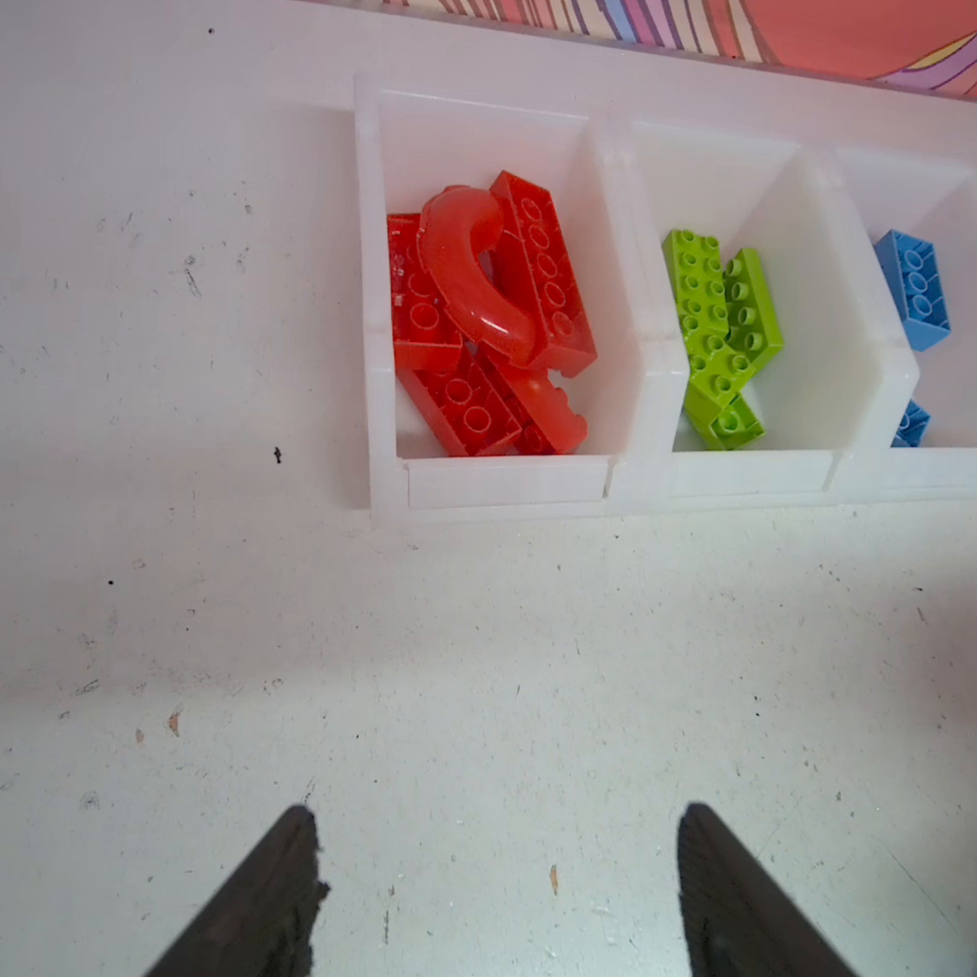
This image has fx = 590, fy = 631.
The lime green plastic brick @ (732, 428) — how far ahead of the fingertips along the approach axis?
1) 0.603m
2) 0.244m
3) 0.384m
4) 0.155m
2
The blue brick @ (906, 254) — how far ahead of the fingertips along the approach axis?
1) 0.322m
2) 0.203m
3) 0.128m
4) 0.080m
1
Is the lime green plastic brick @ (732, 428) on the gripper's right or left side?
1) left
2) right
2
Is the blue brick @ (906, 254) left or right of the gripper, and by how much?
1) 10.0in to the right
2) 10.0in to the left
1
